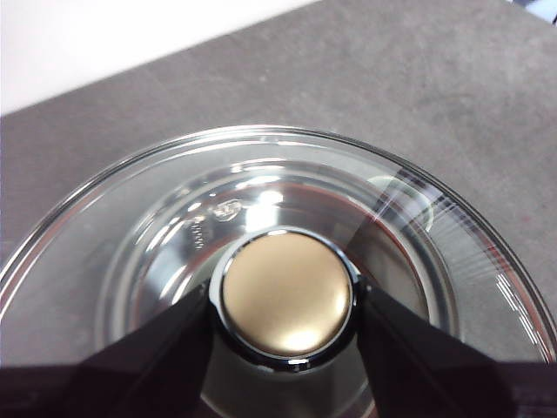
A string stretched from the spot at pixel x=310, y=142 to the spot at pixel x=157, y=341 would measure 5.7 inches.
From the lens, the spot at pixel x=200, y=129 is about 21.5 inches away.
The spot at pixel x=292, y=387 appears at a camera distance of 4.6 inches.
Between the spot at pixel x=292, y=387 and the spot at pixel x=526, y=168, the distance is 21.5 inches.
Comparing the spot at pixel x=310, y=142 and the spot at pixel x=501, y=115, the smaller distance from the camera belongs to the spot at pixel x=310, y=142.
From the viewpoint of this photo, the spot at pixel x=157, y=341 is 3.5 inches away.
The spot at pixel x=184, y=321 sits 3.8 inches from the camera.
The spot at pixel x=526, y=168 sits 21.3 inches from the camera.
